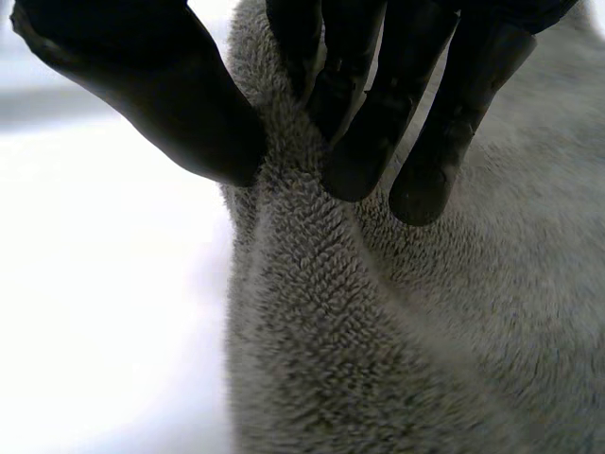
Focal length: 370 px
From where this photo was taken, how far away is the spot at pixel (430,203)? In cm, please. A rough figure will do. Number only. -> 12
Which one is less deep in the scene, the spot at pixel (440,163) or the spot at pixel (604,314)? -> spot at pixel (440,163)
Work out how far the spot at pixel (128,430) is from the camera's viewpoint. In cm, please. A rough figure will do. Number only. -> 15
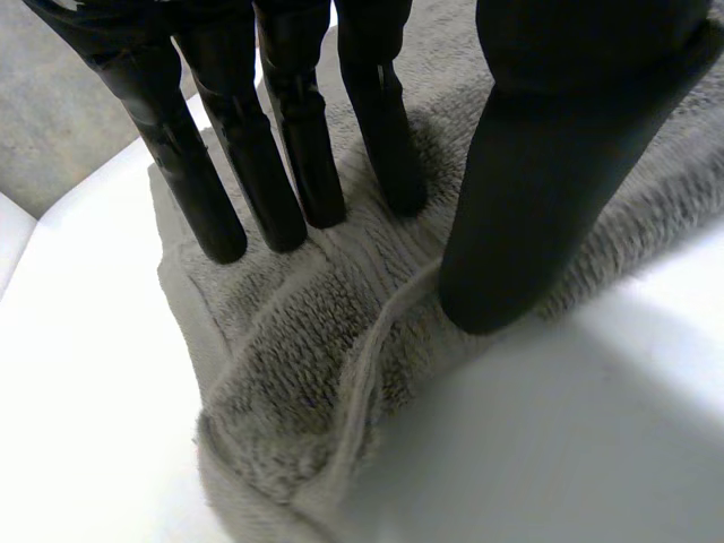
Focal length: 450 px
From where this photo was taken, how far away is the spot at pixel (70,79)? In cm, please. A rough figure will do. Number only. -> 56
Which one is less deep in the scene, the spot at pixel (6,279) or the spot at pixel (106,144)? -> spot at pixel (6,279)
Work out how far the spot at pixel (8,183) is from the camera's viewpoint. In cm, please. A rough figure will do. Number only. -> 58
